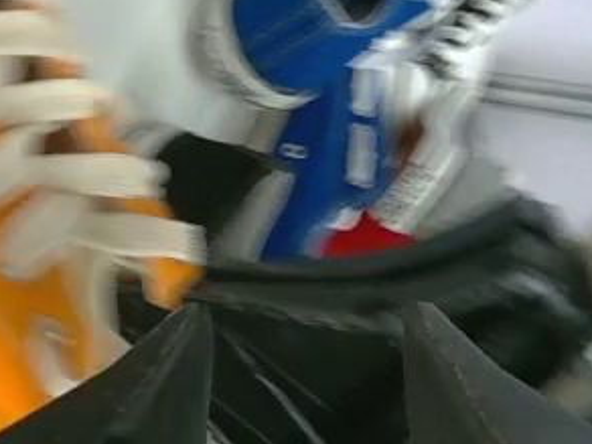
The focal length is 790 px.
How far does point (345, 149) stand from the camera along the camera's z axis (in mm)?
431

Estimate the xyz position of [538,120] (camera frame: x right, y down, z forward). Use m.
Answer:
(0.275, -0.115, 0.897)

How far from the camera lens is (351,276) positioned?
0.21 meters

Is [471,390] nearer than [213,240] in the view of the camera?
Yes

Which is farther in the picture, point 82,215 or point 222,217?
point 222,217

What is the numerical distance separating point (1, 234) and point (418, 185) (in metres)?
0.33

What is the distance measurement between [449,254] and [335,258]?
0.03m

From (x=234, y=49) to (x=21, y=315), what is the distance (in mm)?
212

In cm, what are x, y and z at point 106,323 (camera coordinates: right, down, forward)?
(-5.0, 2.7, 20.9)

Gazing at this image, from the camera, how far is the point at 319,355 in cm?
20.5

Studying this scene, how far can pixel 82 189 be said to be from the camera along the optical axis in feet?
0.62

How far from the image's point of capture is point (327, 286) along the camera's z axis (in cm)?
20.9

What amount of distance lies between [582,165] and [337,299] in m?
0.72

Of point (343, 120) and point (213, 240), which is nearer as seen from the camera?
point (213, 240)

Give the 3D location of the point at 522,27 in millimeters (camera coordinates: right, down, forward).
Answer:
(236, -203, 824)

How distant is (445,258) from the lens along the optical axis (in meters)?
0.21

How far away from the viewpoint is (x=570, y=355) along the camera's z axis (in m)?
0.18

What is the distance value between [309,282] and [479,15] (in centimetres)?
42.6

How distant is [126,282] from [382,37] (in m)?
0.24

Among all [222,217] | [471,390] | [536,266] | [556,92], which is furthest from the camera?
[556,92]

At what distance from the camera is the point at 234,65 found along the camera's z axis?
0.38 meters

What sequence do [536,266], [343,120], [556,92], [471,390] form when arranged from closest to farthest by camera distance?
[471,390] < [536,266] < [343,120] < [556,92]

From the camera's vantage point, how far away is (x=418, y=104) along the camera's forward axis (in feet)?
1.88
